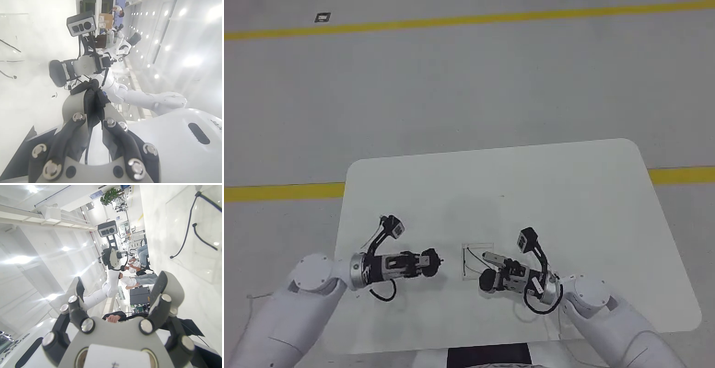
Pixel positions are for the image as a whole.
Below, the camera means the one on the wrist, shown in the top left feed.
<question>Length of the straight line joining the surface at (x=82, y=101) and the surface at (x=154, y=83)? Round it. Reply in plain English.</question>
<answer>approx 6.27 meters</answer>
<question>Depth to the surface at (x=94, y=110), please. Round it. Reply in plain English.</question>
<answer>0.13 meters from the camera.</answer>
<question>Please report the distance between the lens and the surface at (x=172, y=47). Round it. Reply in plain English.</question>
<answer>Roughly 5.21 meters from the viewpoint.</answer>
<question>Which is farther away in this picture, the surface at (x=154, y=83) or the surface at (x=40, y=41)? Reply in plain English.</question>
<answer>The surface at (x=154, y=83).</answer>
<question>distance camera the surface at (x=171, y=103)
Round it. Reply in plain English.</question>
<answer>The depth is 0.54 meters.</answer>
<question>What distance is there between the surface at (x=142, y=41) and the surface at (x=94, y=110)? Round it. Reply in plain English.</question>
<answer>They're about 7.17 meters apart.</answer>
